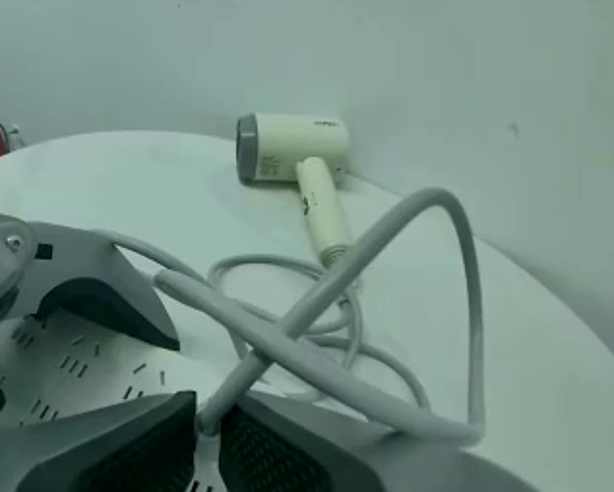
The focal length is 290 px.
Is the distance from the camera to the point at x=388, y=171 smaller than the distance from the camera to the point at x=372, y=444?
Nope.
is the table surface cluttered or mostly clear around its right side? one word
Clear
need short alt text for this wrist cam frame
A cream hair dryer with its cord on a round white table, seen past a gripper and a thick grey cable.
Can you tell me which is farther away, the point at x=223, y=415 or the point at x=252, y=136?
point at x=252, y=136
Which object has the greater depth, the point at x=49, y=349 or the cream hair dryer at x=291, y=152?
cream hair dryer at x=291, y=152
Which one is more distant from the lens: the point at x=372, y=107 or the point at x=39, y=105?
point at x=39, y=105
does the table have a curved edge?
Yes, the table's edge is curved.
